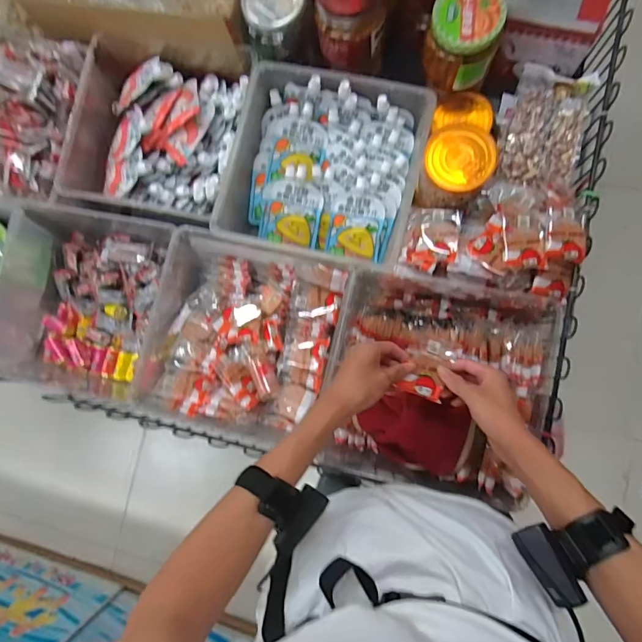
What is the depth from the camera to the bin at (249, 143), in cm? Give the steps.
Edge pixels: (233, 143), (417, 184)
Real size across the line of sight ≈ 31.8 cm
Size in pixels = √((417 − 233)² + (184 − 143)²) = 189 px
Focal length ≈ 410 px
Depth = focal length × real size / size in pixels = 410 × 31.8 / 189 = 69.0 cm
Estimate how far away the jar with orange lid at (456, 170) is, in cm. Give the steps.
Edge pixels: (456, 123), (456, 207)
Real size across the line of sight ≈ 12.5 cm
Size in pixels = 207 − 123 = 84 px
Depth = focal length × real size / size in pixels = 410 × 12.5 / 84 = 61.0 cm
